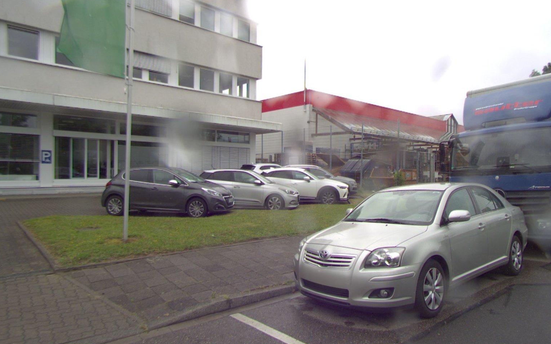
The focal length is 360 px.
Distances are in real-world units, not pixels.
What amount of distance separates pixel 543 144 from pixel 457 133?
1891 mm

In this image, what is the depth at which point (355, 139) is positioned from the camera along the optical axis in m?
38.9

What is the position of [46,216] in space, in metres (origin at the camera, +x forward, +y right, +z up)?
(10.17, -6.29, -1.17)

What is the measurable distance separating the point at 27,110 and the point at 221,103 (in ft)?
32.2

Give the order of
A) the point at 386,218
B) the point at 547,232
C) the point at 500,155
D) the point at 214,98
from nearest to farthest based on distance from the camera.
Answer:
the point at 386,218 → the point at 547,232 → the point at 500,155 → the point at 214,98

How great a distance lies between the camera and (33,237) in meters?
7.53

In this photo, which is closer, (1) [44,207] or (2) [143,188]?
(2) [143,188]

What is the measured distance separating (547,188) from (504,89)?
263cm

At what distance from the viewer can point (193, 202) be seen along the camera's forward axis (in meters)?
10.5

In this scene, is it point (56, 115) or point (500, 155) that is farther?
point (56, 115)

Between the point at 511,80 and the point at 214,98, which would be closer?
the point at 511,80

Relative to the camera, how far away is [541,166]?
6.43 meters

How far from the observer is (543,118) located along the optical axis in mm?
6784

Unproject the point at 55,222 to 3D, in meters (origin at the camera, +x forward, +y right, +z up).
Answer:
(8.94, -5.31, -1.18)

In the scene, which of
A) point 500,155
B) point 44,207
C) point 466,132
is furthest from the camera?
point 44,207

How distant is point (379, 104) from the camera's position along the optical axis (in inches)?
1674

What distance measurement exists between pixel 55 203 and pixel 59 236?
7528 millimetres

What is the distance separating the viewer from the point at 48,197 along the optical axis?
15.5m

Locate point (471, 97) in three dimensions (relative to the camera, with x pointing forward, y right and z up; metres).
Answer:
(8.61, 4.84, 1.78)

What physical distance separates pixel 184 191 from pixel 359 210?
6390 mm

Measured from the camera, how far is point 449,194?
15.1 feet

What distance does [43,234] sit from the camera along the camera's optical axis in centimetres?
760

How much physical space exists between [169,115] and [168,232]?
11.8 m
